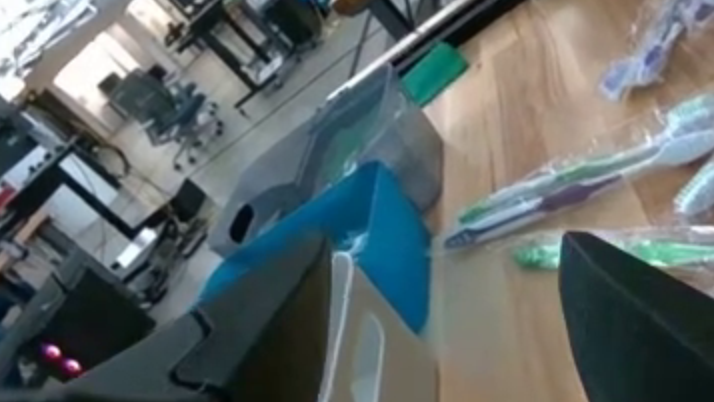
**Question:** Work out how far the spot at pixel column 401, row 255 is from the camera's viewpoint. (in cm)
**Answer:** approx. 39.7 cm

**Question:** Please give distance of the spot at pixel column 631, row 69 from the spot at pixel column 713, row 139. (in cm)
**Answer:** approx. 10.6 cm

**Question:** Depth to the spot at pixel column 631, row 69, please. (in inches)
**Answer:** approx. 15.3 in

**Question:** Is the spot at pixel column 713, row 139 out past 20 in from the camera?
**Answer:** no

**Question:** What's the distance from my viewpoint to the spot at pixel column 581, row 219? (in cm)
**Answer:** approx. 33.4 cm

